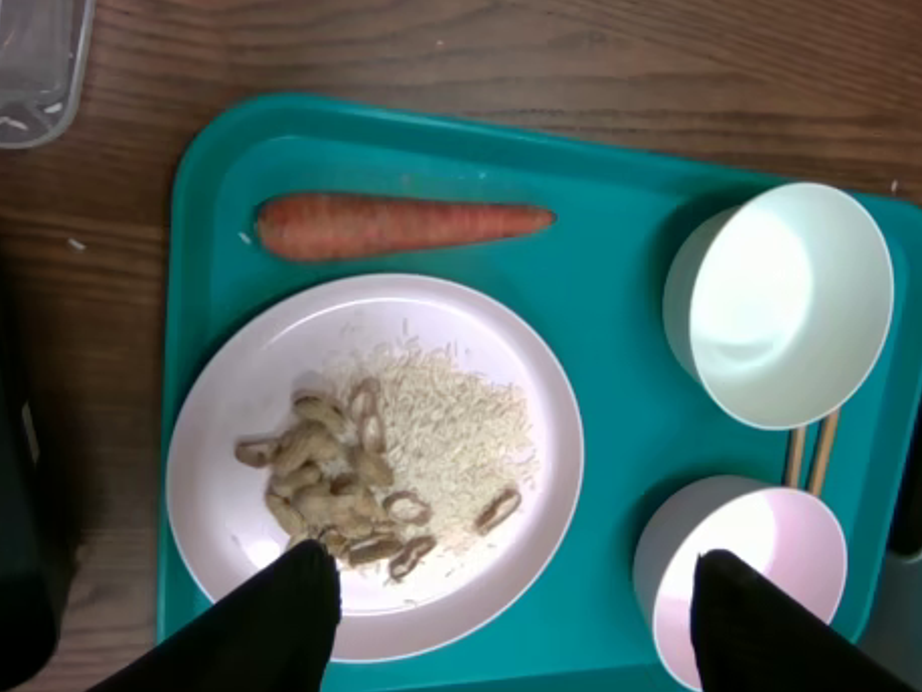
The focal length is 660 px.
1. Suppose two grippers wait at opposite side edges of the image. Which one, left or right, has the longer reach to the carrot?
Right
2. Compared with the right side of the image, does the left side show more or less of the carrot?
More
